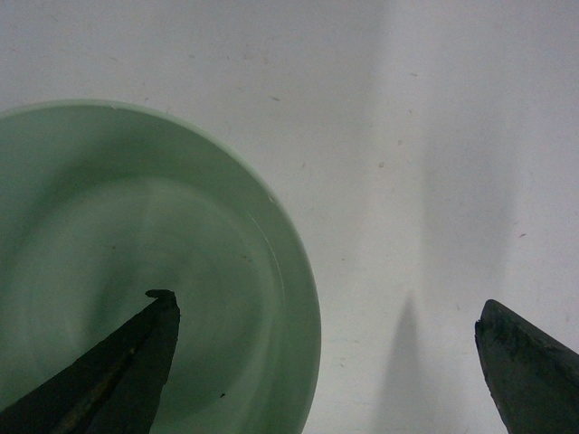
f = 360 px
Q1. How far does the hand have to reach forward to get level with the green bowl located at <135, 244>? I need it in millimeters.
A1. 29 millimeters

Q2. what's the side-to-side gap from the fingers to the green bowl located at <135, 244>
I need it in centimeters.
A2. 6.6 centimeters to the left

